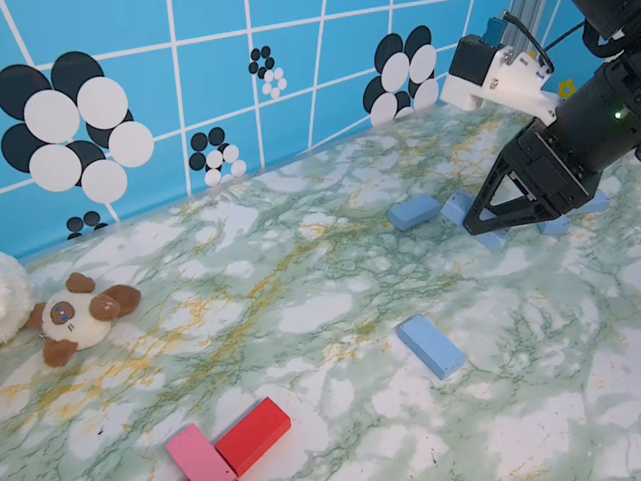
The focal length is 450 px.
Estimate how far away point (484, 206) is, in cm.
39.9
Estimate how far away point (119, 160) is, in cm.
58.4
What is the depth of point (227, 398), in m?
0.42
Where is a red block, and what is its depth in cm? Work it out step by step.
Pixel: (267, 423)
Edge pixels: (227, 462), (280, 408)
Apparent size = sqrt((280 - 227)^2 + (462 - 408)^2) = 76 px
Actual size ≈ 6.1 cm
Depth = focal length * actual size / apparent size = 450 * 6.1 / 76 = 36.1 cm
